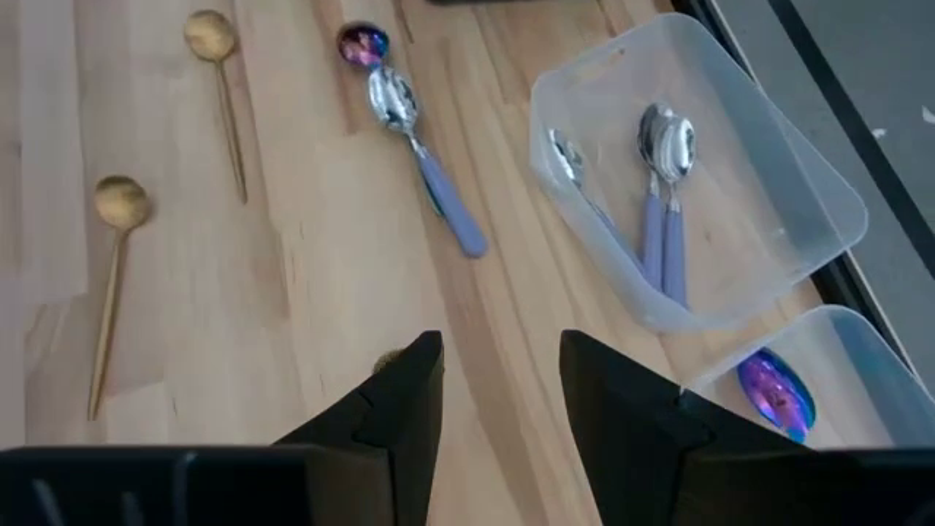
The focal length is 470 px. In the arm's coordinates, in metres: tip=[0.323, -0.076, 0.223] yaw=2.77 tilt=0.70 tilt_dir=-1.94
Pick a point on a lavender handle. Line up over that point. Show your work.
Lavender handle: pixel (462, 224)
Where the gripper would land: (478, 404)
Error right in the image ≈ -0.012 m
Error up in the image ≈ 0.130 m
Image right, in the arm's axes = (cos(yaw), sin(yaw)) = (cos(2.77), sin(2.77)) = (-0.932, 0.363)
Image up, in the arm's axes = (-sin(yaw), cos(yaw)) = (-0.363, -0.932)
Move = error right × image right + error up × image up = -0.012 × (-0.932, 0.363) + 0.130 × (-0.363, -0.932) = (-0.036, -0.126) m
New position = tip + move = (0.323, -0.076) + (-0.036, -0.126) = (0.287, -0.202) m
Distance to move = √((-0.036)² + (-0.126)²) = 0.131 m
Already lined up (within 0.02 m)? 0.131 ≥ 0.02, so no
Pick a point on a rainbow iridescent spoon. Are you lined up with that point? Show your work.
Rainbow iridescent spoon: pixel (775, 387)
Where the gripper would land: (478, 404)
Error right in the image ≈ 0.202 m
Error up in the image ≈ 0.011 m
Image right, in the arm's axes = (cos(yaw), sin(yaw)) = (cos(2.77), sin(2.77)) = (-0.932, 0.363)
Image up, in the arm's axes = (-sin(yaw), cos(yaw)) = (-0.363, -0.932)
Move = error right × image right + error up × image up = 0.202 × (-0.932, 0.363) + 0.011 × (-0.363, -0.932) = (-0.192, 0.063) m
New position = tip + move = (0.323, -0.076) + (-0.192, 0.063) = (0.131, -0.013) m
Distance to move = √((-0.192)² + 0.063²) = 0.202 m
Lined up (within 0.02 m)? 0.202 ≥ 0.02, so no
